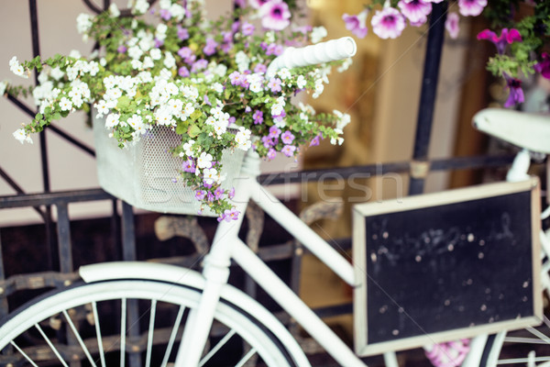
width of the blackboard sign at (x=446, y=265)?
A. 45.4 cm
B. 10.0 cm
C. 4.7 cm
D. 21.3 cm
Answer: A
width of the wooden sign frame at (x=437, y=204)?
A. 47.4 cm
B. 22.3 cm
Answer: A
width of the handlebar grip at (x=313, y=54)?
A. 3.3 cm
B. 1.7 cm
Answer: A
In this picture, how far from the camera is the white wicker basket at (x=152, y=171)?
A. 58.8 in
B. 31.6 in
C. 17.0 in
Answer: A
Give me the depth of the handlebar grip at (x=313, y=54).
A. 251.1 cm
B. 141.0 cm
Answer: B
